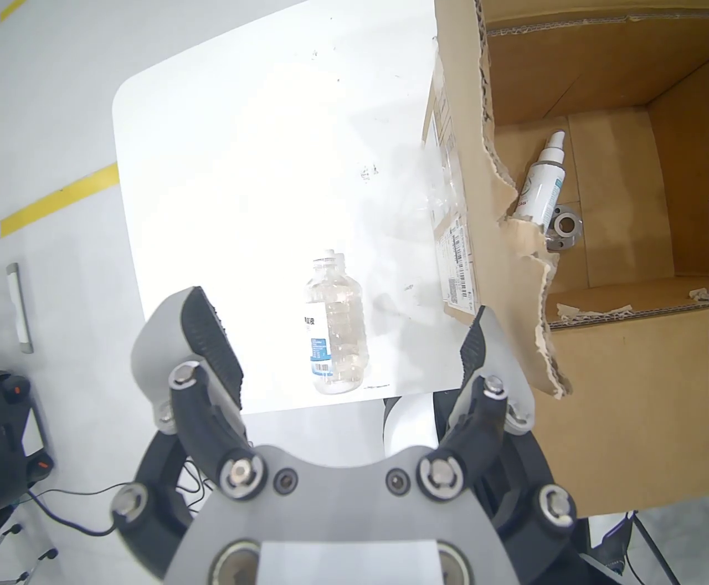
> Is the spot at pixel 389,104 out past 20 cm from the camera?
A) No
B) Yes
B
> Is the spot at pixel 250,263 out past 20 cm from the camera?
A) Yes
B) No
A
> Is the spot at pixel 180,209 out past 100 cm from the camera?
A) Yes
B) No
B
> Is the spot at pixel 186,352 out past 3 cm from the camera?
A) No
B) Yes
B
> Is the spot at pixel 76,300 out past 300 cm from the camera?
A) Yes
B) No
B
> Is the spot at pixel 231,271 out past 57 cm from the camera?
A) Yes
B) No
B
